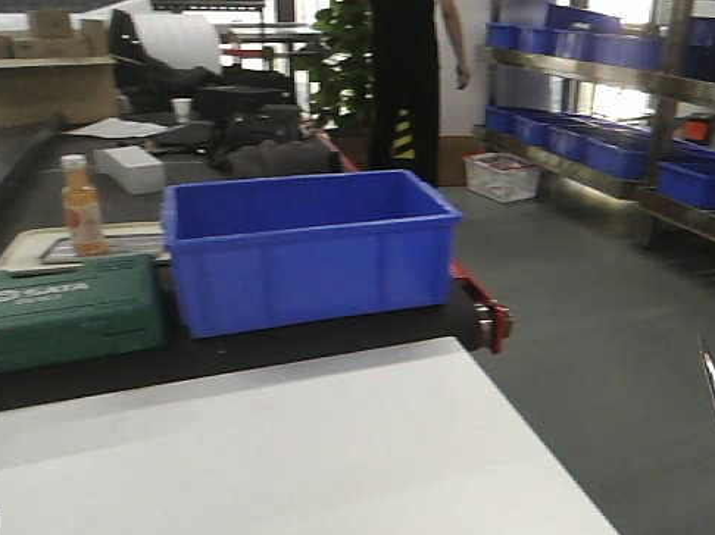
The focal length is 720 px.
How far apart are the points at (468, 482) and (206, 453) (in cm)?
36.3
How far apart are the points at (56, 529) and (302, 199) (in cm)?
83.2
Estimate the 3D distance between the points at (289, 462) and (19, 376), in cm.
46.6
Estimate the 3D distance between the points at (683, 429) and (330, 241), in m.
1.568
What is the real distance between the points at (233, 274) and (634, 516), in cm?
125.2
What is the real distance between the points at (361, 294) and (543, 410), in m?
1.325
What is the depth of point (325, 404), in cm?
108.7
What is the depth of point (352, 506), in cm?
88.2
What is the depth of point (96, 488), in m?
0.908
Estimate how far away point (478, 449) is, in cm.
98.8
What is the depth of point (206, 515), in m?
0.870
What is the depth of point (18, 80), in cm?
263.3
